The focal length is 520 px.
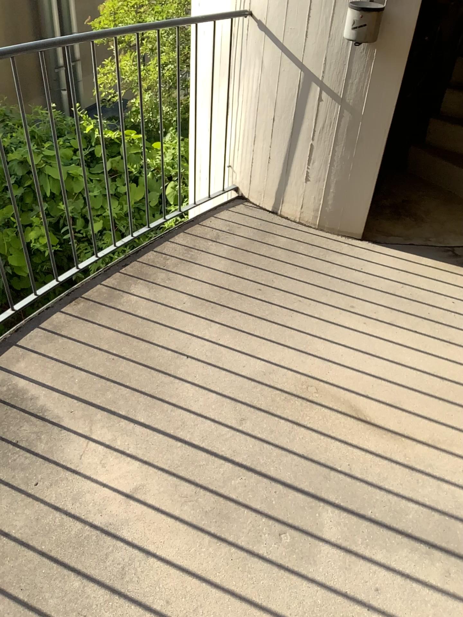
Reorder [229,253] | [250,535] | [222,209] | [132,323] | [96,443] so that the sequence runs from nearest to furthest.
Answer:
1. [250,535]
2. [96,443]
3. [132,323]
4. [229,253]
5. [222,209]

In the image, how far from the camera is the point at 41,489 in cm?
157

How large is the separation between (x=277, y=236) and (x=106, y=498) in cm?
178

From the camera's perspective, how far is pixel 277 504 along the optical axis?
5.23ft

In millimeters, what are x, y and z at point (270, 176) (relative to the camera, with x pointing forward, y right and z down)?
(3027, 220, -767)

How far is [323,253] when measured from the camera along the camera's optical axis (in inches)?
110

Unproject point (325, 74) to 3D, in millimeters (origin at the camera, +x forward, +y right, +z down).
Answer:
(2559, 461, -1151)

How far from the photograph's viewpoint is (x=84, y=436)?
68.6 inches

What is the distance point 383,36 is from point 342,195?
2.61ft

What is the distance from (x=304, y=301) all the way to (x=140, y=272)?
814 mm

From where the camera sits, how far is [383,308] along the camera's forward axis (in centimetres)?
245

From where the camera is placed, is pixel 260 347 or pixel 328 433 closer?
pixel 328 433

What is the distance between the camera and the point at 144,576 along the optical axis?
4.57 feet

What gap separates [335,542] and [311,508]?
4.7 inches

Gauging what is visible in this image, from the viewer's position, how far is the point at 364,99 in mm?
2531

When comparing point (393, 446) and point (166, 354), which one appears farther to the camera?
point (166, 354)

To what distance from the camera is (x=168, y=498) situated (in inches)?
62.2

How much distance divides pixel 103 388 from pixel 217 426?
45 cm

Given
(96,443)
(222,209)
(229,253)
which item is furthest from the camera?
(222,209)

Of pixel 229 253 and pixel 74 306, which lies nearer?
pixel 74 306

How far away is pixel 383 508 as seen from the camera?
1.61 m

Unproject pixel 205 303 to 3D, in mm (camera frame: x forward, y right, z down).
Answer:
(2375, -127, -14)

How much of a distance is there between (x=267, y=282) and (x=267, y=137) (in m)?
0.92
